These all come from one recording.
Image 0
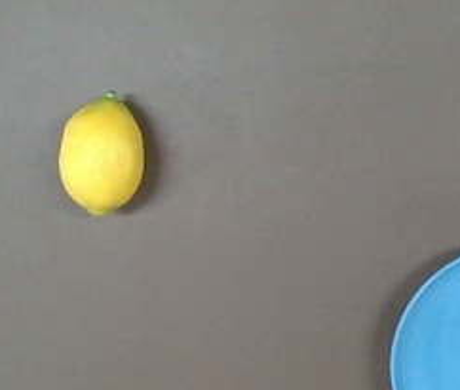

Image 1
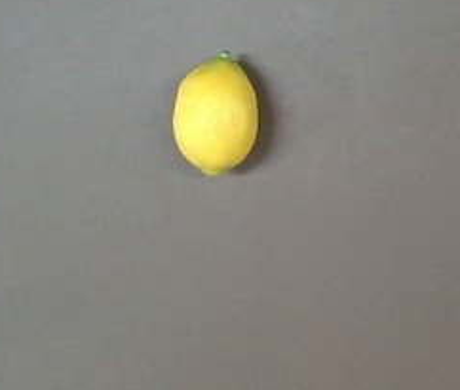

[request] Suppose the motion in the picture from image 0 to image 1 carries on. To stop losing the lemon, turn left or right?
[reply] right
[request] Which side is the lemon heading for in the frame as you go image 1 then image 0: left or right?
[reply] left
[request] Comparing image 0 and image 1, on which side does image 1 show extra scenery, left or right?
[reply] left
